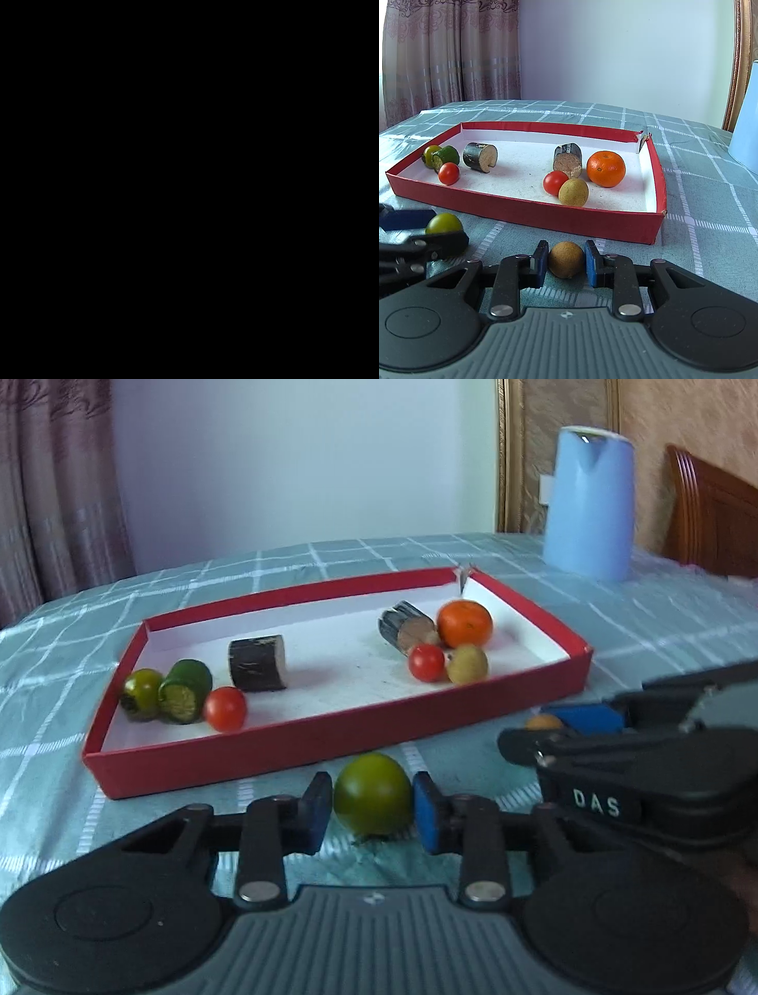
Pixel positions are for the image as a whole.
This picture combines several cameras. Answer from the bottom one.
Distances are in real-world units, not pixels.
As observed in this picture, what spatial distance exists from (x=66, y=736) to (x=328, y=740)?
202 millimetres

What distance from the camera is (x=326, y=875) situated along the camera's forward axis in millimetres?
143

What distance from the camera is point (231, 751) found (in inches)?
6.96

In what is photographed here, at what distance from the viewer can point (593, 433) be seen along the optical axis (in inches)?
15.39

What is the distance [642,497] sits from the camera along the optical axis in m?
0.93

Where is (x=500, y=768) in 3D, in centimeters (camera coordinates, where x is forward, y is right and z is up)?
(19.3, 6.4, -4.2)

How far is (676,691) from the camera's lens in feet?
0.46

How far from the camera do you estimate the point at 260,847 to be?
0.07 metres

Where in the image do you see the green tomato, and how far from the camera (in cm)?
[373, 794], 13.9 cm

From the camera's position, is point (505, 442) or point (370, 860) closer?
point (370, 860)

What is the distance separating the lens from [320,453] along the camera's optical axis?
987 mm

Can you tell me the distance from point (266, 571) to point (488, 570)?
0.989 feet

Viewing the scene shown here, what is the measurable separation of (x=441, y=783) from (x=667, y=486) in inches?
54.55

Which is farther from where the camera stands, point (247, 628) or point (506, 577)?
point (506, 577)

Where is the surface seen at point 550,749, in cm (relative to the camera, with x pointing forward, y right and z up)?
(15.2, 7.3, -2.7)

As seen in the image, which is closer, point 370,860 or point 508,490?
point 370,860

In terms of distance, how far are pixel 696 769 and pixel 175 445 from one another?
137.9 centimetres

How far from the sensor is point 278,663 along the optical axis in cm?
24.3
